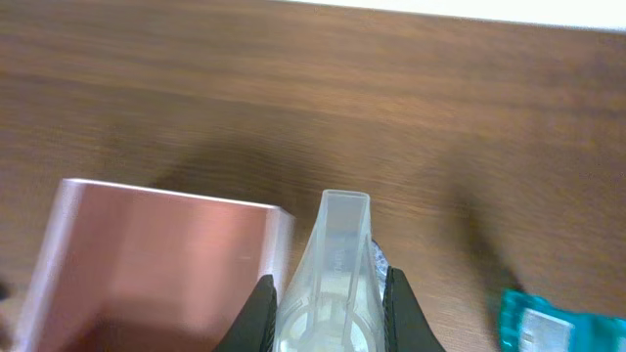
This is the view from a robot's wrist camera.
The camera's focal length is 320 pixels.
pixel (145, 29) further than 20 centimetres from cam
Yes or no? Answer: yes
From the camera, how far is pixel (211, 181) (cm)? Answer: about 36.7 centimetres
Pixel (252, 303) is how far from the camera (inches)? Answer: about 2.9 inches
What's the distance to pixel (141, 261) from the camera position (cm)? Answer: about 35.3 centimetres
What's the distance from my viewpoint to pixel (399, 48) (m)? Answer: about 0.380 metres
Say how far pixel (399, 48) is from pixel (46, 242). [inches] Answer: about 18.9 inches
